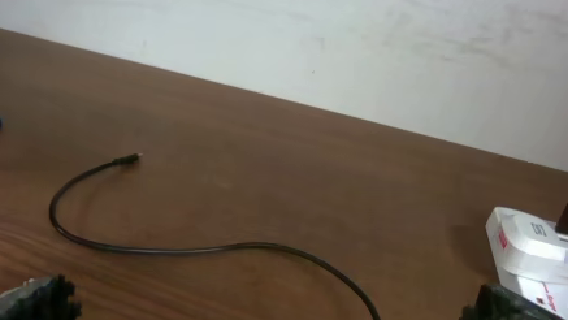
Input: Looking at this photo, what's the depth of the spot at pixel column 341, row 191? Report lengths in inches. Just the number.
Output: 18
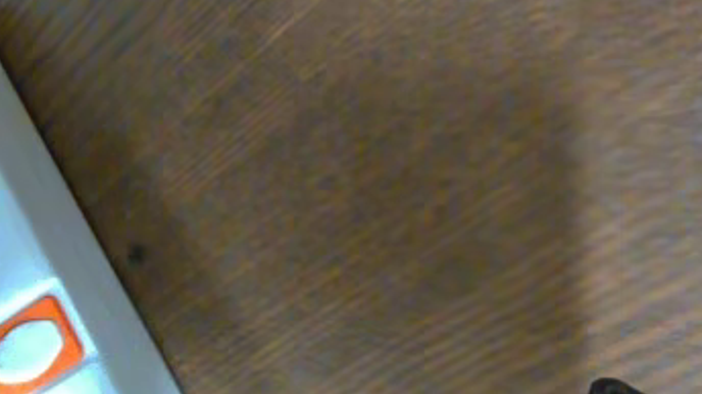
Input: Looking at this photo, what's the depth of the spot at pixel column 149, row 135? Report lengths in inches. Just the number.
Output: 6
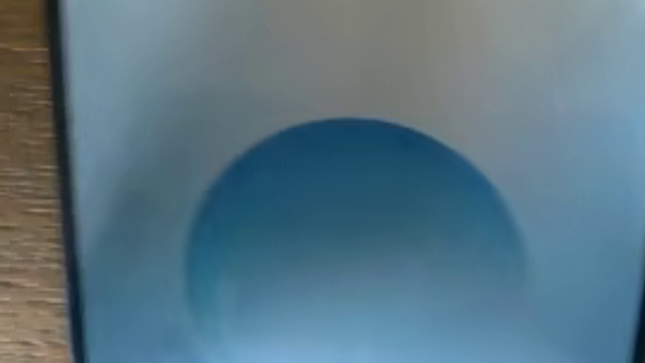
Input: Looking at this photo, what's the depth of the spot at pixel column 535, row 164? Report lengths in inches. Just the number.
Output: 4
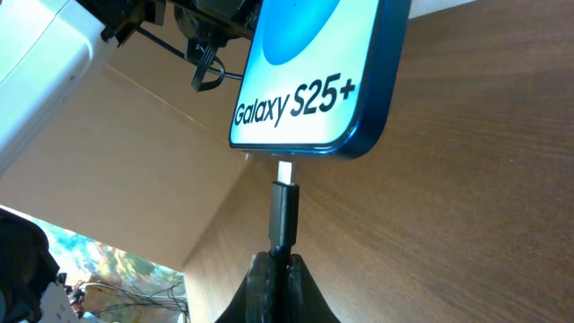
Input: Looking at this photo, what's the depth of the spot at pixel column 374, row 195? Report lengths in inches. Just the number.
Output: 17
